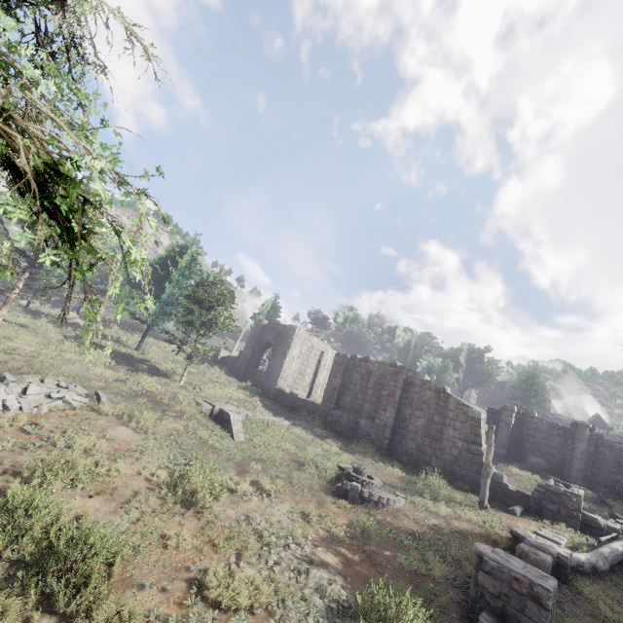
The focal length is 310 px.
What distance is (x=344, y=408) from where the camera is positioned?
23.4 metres

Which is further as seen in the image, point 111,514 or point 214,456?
point 214,456

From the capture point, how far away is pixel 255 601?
20.9ft

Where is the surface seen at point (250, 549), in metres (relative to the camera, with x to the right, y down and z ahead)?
(-1.55, 6.05, 7.92)

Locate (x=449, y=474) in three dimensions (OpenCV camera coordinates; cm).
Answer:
(770, 912, 1742)

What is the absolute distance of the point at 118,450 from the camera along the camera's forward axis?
33.3 ft

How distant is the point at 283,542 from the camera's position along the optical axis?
8664 mm

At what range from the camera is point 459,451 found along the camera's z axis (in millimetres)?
17531

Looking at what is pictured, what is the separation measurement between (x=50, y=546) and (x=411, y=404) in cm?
1843

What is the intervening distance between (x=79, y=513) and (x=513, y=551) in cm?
1317

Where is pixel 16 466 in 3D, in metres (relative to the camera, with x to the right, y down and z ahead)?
(-7.30, 3.84, 7.70)

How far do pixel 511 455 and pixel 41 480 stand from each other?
27424mm

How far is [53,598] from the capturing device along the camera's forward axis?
515 centimetres

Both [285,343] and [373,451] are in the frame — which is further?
[285,343]

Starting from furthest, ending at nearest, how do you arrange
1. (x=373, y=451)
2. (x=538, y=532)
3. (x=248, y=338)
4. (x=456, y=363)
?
(x=456, y=363) → (x=248, y=338) → (x=373, y=451) → (x=538, y=532)

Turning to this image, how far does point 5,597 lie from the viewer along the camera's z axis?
5008 mm

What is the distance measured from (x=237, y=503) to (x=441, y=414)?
13683 mm

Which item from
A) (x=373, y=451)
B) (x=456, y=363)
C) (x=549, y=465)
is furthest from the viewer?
(x=456, y=363)

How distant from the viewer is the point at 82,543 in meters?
5.81

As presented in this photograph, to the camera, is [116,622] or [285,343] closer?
[116,622]

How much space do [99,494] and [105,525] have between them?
1002 millimetres

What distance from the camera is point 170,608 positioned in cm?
576

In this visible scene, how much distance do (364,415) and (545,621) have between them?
15785 millimetres
